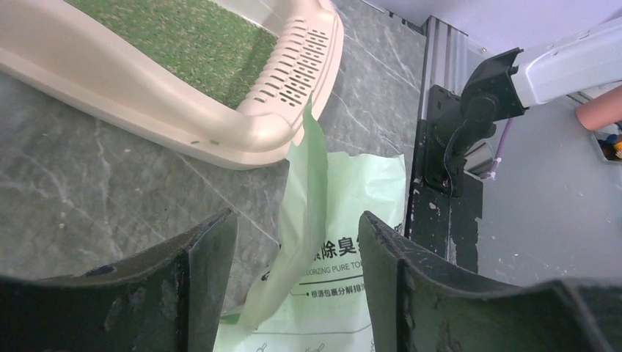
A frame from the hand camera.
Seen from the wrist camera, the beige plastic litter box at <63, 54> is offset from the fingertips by 18.5cm to the left.
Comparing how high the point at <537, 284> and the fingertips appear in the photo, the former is lower.
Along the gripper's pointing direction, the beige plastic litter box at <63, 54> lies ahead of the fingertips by 14.3cm.
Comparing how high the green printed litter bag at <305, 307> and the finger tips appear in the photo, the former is lower.
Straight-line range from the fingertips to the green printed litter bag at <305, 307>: 10.6cm.
